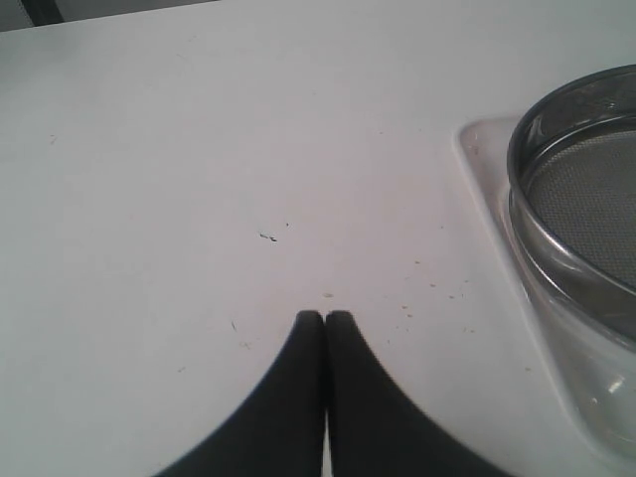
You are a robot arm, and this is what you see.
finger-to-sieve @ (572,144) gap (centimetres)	28.7
